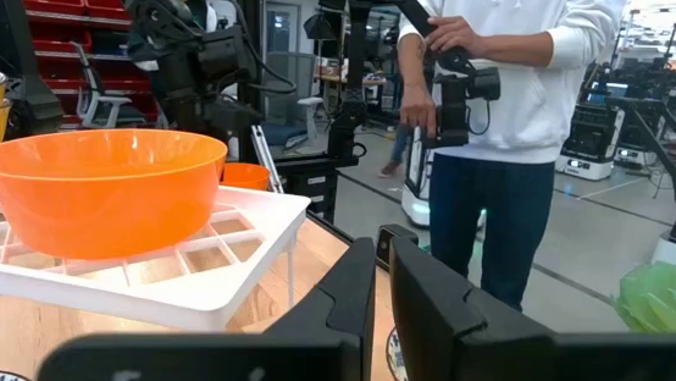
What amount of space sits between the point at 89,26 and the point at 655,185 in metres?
5.538

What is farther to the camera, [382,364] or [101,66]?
[101,66]

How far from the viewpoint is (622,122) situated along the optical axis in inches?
137.59

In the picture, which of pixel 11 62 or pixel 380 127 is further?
pixel 380 127

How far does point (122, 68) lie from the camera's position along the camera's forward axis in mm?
3620

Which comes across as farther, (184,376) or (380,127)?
(380,127)

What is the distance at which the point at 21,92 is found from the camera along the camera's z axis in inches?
22.19

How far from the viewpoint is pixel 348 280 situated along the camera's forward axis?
7.8cm

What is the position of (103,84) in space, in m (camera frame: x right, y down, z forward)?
(-2.104, -0.947, 3.571)

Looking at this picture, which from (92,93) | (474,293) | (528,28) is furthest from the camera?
(92,93)

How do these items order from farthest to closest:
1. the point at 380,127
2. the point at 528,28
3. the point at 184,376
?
the point at 380,127, the point at 528,28, the point at 184,376

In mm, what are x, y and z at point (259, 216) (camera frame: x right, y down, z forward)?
(-52, 17, 262)

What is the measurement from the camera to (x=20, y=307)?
38.4cm

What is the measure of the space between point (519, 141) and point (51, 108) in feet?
2.848

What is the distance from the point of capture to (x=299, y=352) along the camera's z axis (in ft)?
0.115

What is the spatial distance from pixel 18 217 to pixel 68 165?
7.4 cm

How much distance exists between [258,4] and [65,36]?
12.043 ft

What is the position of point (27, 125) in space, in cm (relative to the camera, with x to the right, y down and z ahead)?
(-43.8, -9.2, 56.4)

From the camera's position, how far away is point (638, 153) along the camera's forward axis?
367.8cm

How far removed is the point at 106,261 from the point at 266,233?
3.26 inches

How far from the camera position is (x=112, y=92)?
358.8cm

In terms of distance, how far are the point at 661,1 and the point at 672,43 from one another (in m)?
0.437

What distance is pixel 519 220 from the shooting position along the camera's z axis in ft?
3.088
